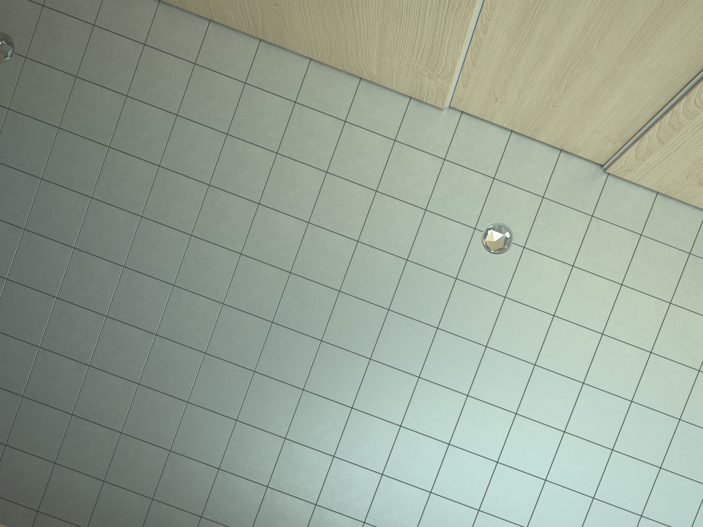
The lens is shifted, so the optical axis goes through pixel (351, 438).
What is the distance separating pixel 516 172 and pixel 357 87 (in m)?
1.09

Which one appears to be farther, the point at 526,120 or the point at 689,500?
the point at 689,500

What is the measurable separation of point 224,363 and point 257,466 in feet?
2.20

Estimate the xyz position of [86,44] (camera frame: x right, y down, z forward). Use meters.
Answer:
(-1.60, -2.38, 3.52)

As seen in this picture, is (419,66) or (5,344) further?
(5,344)

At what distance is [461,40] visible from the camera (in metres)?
2.88

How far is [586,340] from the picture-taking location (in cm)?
361

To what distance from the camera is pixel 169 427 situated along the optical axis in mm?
3625

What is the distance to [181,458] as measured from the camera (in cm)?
363

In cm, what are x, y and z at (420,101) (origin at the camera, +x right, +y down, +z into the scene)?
(42, -204, 354)

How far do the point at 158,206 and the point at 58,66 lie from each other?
1.02m

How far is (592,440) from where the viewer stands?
3.64 meters

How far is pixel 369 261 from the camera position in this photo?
11.7 feet

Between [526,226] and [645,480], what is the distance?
5.72 ft

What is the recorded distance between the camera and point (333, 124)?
3542 millimetres

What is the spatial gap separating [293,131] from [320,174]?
1.00 ft

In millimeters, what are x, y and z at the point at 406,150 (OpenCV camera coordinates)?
(332, -1751, 3551)

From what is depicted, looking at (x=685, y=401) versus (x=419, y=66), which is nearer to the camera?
(x=419, y=66)

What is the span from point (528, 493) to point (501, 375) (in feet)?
2.49

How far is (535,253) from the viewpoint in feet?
11.7

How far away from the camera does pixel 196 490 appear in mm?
3642
